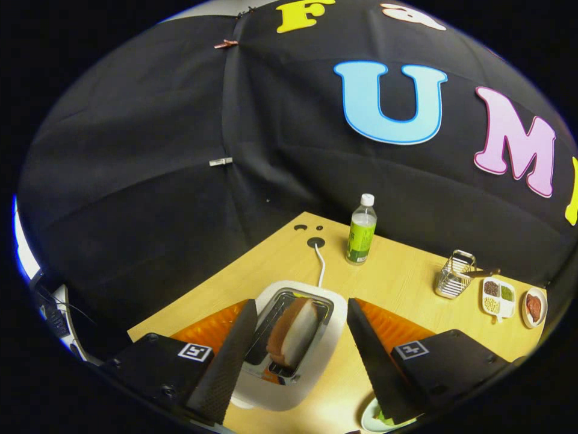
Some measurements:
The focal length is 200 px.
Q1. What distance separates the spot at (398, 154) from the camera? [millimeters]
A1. 469 mm

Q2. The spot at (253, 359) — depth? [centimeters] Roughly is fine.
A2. 16 cm

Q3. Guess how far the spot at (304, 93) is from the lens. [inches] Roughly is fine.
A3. 21 in

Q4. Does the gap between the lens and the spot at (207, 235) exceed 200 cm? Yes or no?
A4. no

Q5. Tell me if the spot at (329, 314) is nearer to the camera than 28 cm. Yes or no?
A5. yes

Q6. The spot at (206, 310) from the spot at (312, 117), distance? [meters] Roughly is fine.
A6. 0.70 m

